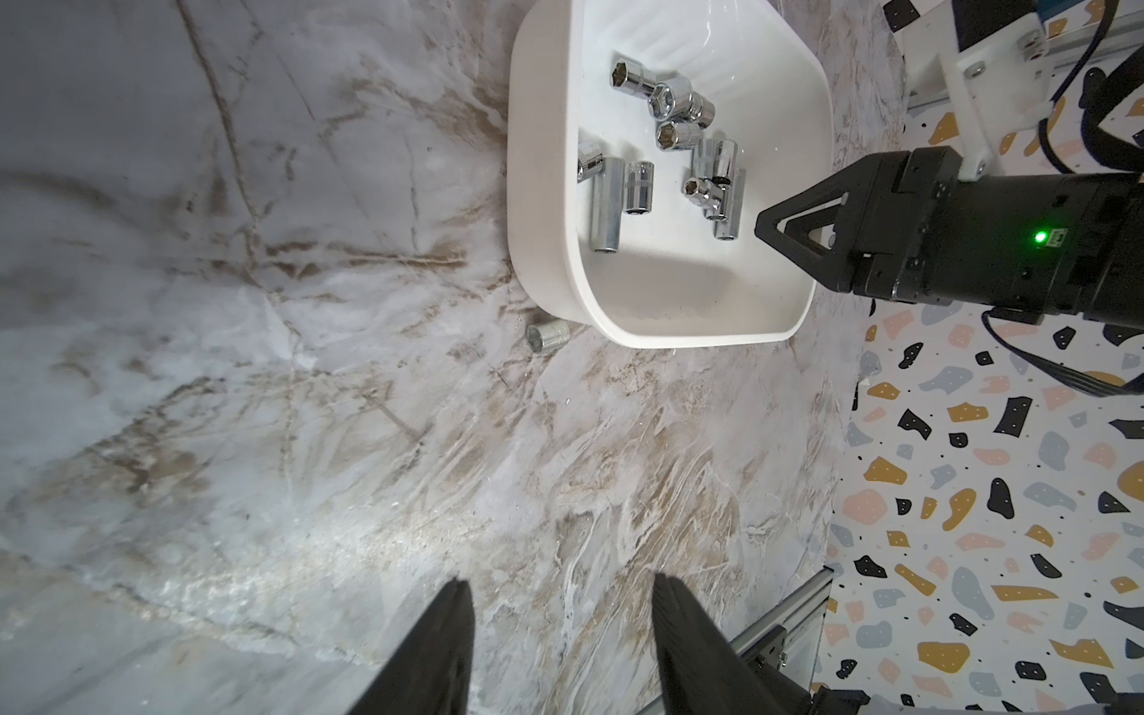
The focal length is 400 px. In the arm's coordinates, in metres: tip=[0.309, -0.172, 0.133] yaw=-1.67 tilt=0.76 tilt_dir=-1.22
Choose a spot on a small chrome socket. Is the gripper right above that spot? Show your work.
Small chrome socket: at (641, 170)
Where the gripper would land: (395, 455)
Gap right in the image ~ 0.144 m
Gap up in the image ~ 0.138 m
Image right, in the arm's axes = (cos(yaw), sin(yaw)) = (cos(-1.67), sin(-1.67)) = (-0.099, -0.995)
Image up, in the arm's axes = (-sin(yaw), cos(yaw)) = (0.995, -0.099)
Move = gap right * image right + gap up * image up = 0.144 * (-0.099, -0.995) + 0.138 * (0.995, -0.099) = (0.123, -0.157) m
Goal = tip + move = (0.309, -0.172) + (0.123, -0.157) = (0.432, -0.329) m
Distance to move = sqrt(0.123**2 + (-0.157)**2) = 0.199 m
Lined up (within 0.02 m)? 0.199 >= 0.02, so no
